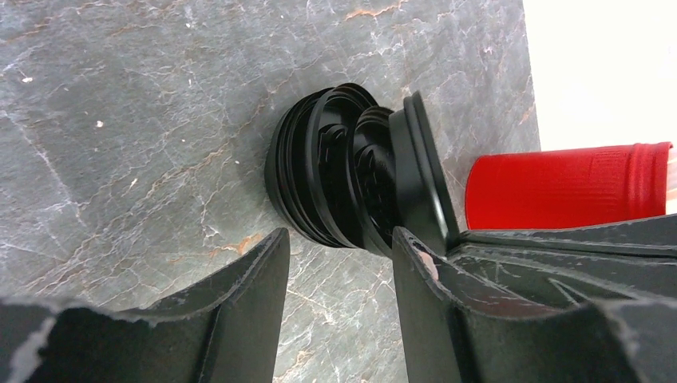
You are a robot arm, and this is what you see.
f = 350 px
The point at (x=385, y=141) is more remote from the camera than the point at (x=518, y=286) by 40 millimeters.
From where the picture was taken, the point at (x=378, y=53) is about 262 millimeters away.
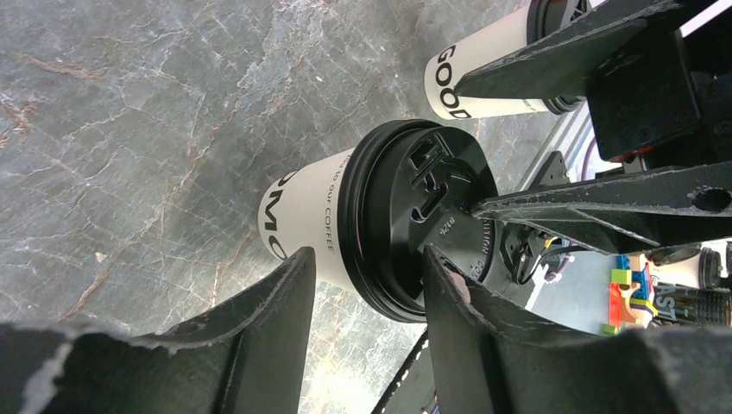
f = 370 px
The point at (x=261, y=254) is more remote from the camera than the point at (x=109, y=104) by 52 millimeters.
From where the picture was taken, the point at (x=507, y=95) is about 185 millimeters away.
